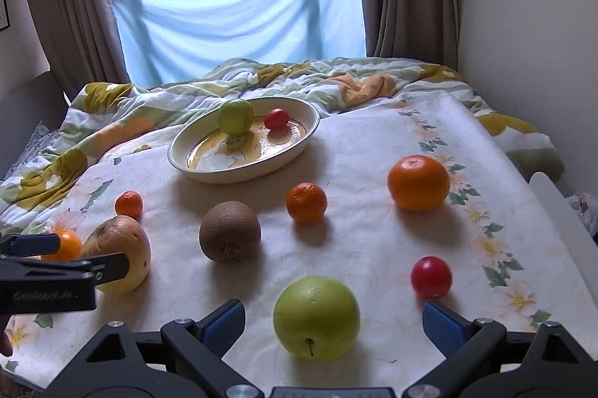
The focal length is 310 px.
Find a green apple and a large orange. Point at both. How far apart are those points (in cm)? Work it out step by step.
Green apple: pixel (317, 312), depth ≈ 15.8 cm
Large orange: pixel (418, 182), depth ≈ 25.6 cm
Difference in the image plane ≈ 11.8 cm
Depth difference = 25.6 − 15.8 = 9.8 cm
Total distance = √(difference in the image plane² + depth difference²) = √(11.8² + 9.8²) = 15.3 cm
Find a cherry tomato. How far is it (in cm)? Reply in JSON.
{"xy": [429, 275], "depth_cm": 20.7}
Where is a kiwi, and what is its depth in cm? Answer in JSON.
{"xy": [229, 234], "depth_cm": 23.2}
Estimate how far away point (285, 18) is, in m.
1.265
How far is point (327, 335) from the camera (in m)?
0.158
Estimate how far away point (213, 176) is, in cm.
30.3
